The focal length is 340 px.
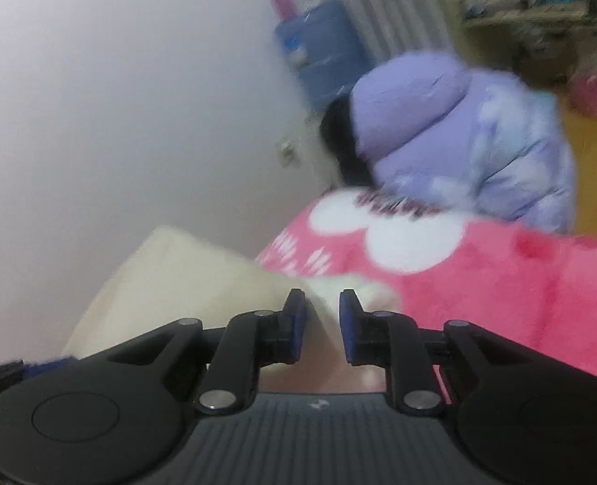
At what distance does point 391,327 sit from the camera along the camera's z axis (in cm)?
8.9

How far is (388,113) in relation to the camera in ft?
1.781

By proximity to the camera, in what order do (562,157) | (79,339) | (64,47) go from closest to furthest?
(79,339), (562,157), (64,47)

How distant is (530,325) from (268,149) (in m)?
1.089

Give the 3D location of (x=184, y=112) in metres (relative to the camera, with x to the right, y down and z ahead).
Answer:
(-0.349, -0.389, 0.966)

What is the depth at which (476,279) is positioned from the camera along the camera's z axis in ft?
0.787

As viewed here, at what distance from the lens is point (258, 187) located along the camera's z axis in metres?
1.188

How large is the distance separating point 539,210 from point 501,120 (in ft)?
0.531

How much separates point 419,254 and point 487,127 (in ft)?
1.102

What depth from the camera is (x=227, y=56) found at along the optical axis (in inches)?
39.60

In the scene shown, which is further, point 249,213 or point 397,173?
point 249,213

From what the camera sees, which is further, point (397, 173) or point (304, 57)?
point (304, 57)

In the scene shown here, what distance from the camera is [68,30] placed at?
2.224 feet

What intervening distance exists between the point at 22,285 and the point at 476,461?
1067 millimetres

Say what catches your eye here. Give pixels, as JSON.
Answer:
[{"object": "cream garment", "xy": [184, 284]}]

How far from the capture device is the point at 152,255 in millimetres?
294

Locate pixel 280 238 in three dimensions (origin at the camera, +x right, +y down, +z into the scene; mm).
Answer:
(-21, -4, 401)

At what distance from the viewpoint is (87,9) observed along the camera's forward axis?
0.692 m
